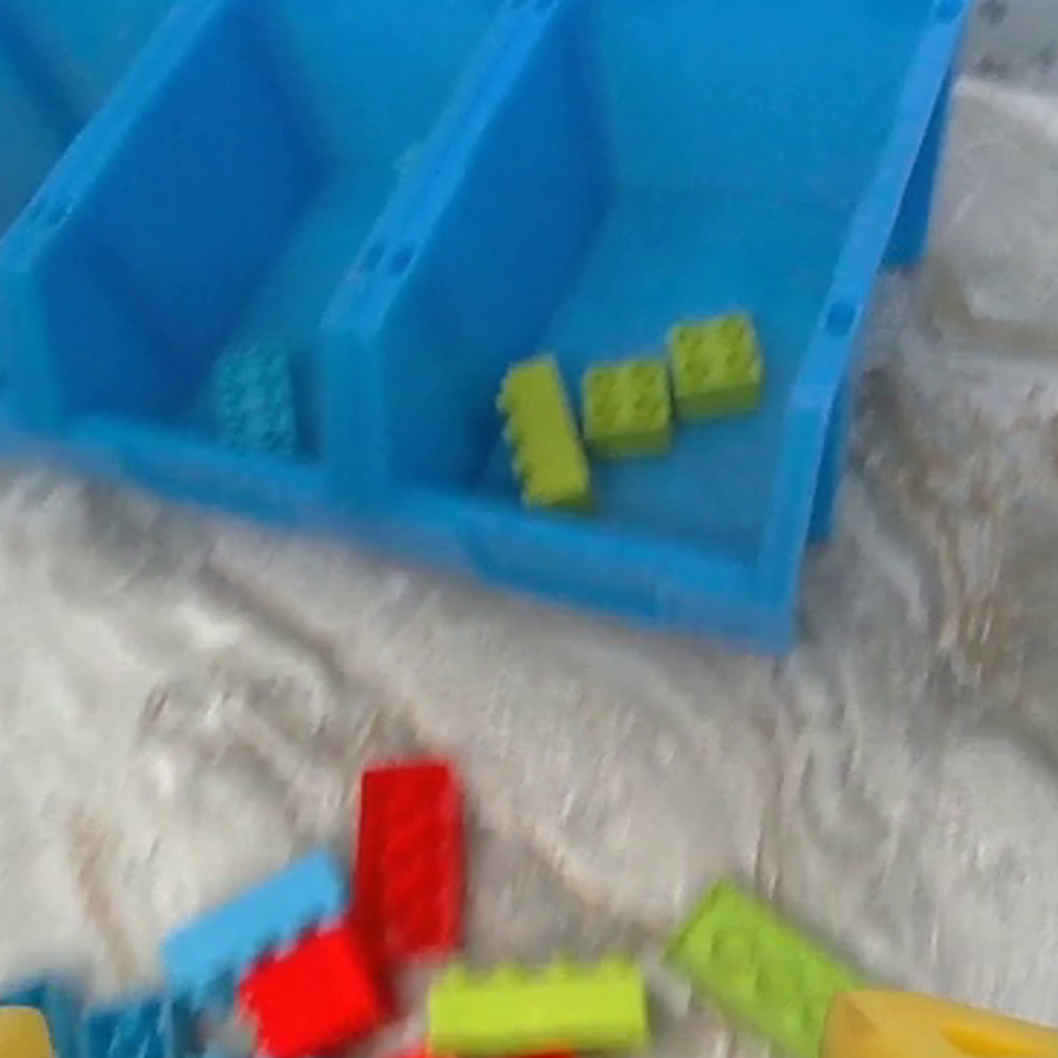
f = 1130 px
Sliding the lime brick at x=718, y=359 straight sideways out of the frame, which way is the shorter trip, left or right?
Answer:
Right.
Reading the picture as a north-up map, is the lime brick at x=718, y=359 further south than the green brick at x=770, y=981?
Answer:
No.
